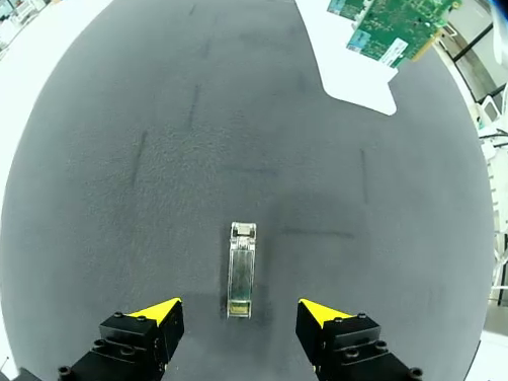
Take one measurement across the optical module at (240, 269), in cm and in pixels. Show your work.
Real size ≈ 1.6 cm
Edge pixels: (227, 269), (254, 271)
Size in pixels = √((254 - 227)² + (271 - 269)²) = 27 px
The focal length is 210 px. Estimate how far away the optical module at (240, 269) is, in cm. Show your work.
Depth = focal length · real size / size in pixels = 210 · 1.6 / 27 = 12.4 cm
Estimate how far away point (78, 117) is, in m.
0.129
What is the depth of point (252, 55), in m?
0.148
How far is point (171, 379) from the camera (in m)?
0.115
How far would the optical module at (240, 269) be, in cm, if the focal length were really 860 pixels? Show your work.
Depth = focal length · real size / size in pixels = 860 · 1.6 / 27 = 51.0 cm
